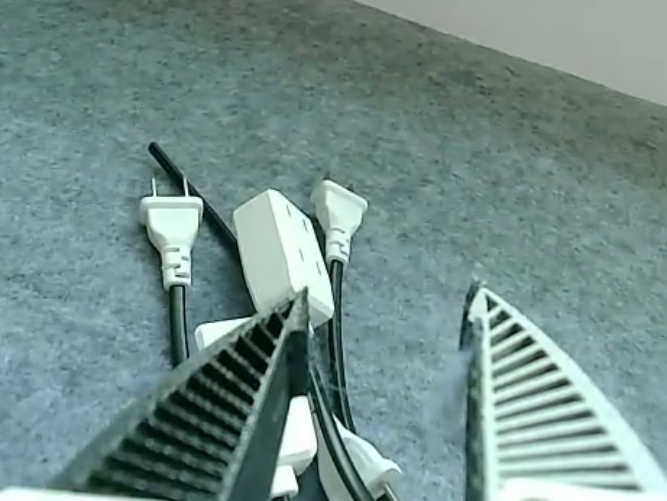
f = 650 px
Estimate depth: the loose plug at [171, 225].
Approx. 23.7 cm
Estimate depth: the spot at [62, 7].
Approx. 33.1 cm
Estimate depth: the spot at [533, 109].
Approx. 39.1 cm
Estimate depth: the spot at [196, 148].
Approx. 28.7 cm
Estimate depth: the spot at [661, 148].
Approx. 39.9 cm
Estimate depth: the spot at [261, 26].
Approx. 37.2 cm
